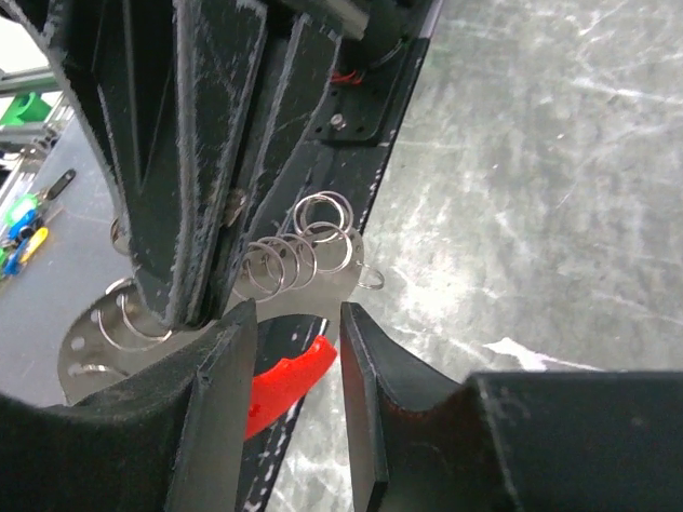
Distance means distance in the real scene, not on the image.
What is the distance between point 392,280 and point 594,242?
0.400 feet

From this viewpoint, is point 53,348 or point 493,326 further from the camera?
point 53,348

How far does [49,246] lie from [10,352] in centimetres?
12.2

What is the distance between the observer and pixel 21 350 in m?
0.448

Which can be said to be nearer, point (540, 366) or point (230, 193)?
point (230, 193)

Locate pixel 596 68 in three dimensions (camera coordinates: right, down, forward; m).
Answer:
(0.175, -0.129, 0.329)

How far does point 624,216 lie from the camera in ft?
0.909

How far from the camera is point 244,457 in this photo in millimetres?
304

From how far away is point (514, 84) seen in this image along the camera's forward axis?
1.152ft

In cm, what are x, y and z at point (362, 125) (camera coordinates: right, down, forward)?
(1.7, -10.6, 38.3)

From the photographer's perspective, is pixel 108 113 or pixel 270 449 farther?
pixel 270 449

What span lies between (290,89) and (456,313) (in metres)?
0.209

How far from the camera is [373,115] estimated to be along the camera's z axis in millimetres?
384

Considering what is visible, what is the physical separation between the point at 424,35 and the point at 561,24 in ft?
0.360

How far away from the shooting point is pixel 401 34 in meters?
0.397

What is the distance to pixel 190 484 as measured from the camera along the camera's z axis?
0.235ft

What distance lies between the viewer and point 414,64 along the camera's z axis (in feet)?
1.319
